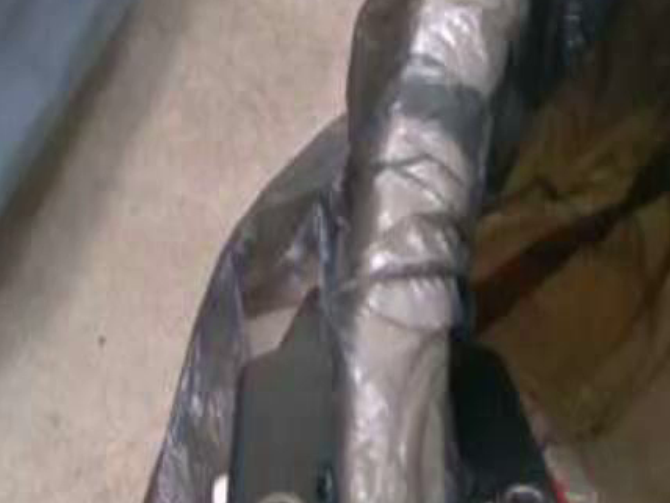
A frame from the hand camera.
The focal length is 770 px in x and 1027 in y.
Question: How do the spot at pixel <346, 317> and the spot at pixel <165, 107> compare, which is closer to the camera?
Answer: The spot at pixel <346, 317>.

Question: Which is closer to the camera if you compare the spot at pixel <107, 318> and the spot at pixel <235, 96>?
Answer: The spot at pixel <107, 318>.

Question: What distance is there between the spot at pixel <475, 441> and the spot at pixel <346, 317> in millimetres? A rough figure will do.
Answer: Approx. 24 mm.

